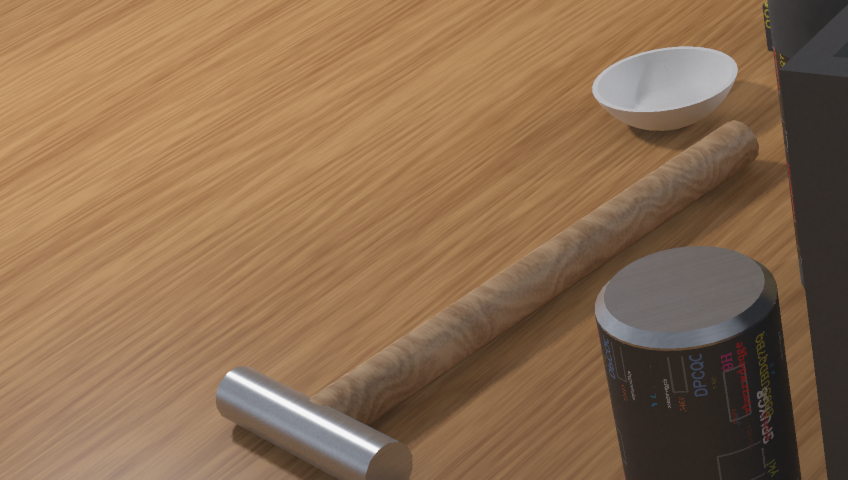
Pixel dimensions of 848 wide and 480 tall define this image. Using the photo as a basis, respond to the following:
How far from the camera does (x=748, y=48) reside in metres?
1.116

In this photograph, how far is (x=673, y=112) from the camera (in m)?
1.015

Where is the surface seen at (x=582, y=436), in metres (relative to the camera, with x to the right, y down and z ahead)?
(0.069, 0.086, 0.808)

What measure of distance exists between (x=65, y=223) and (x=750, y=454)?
0.550m

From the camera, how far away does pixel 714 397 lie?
65.0cm

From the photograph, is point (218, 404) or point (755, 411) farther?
point (218, 404)

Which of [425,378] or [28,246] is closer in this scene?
[425,378]

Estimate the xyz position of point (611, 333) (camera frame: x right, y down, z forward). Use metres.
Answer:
(0.067, 0.033, 0.656)

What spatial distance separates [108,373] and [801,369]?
348 mm

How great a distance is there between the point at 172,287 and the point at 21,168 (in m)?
0.226

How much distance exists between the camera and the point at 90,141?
1.194m

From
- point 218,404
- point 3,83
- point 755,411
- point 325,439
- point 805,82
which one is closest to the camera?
point 805,82

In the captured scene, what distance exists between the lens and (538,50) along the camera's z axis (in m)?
1.176

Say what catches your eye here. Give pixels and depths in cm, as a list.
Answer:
- hammer (468, 323): 86.8 cm

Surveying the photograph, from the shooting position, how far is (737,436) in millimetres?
660

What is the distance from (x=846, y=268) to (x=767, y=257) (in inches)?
11.90

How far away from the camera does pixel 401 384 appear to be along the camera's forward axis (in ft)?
2.772

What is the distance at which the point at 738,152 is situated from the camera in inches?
38.15
